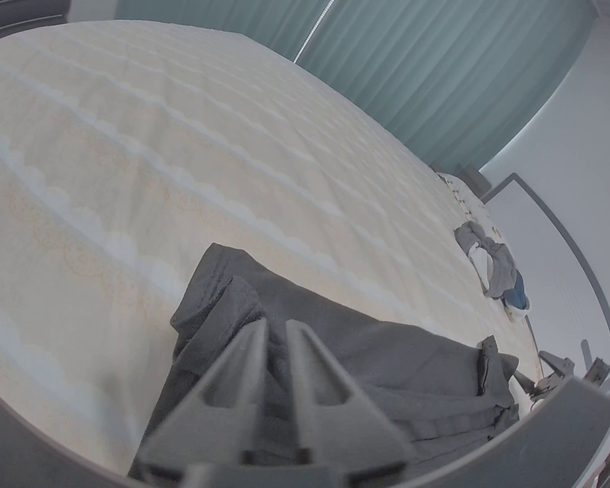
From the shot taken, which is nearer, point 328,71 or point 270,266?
point 270,266

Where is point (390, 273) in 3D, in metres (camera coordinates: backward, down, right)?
(-0.247, 0.035, 0.100)

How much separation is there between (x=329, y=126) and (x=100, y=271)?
0.477m

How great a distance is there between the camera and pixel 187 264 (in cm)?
11.7

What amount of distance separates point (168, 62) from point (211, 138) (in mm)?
215

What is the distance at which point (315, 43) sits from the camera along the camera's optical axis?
1030 mm

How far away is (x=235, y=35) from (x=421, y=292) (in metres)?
1.148

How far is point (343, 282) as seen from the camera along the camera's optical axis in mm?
192

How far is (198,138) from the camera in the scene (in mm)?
176

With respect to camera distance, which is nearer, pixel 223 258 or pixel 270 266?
pixel 223 258

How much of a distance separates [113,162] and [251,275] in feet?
0.434

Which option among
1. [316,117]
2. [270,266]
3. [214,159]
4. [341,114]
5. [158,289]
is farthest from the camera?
[341,114]

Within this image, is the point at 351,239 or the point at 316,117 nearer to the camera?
the point at 351,239

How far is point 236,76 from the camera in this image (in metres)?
0.321

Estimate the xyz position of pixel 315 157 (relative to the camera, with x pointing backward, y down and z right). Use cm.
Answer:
(-29.8, -12.6, 1.8)

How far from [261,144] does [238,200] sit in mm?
106

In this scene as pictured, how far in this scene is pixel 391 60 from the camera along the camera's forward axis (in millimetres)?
1072

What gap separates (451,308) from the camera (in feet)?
0.997

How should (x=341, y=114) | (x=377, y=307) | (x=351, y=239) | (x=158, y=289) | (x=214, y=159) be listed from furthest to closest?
(x=341, y=114)
(x=351, y=239)
(x=377, y=307)
(x=214, y=159)
(x=158, y=289)

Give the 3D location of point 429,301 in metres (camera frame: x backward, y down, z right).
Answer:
(-0.274, 0.080, 0.170)

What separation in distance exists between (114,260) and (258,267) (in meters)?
0.083

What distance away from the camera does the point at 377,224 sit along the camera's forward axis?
29.4cm

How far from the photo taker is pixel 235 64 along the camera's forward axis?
1.204ft
